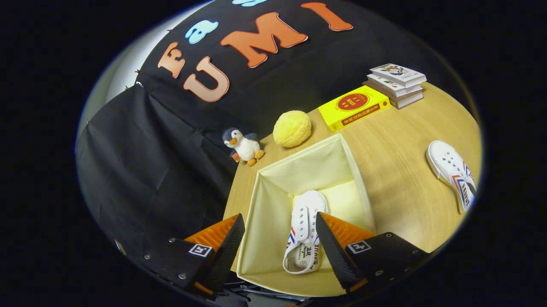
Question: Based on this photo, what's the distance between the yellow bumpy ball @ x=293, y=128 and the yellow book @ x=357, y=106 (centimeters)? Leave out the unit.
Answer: 26.7

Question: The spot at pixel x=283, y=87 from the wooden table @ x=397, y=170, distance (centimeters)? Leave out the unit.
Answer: 67.7

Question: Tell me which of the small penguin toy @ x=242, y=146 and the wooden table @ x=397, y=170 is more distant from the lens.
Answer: small penguin toy

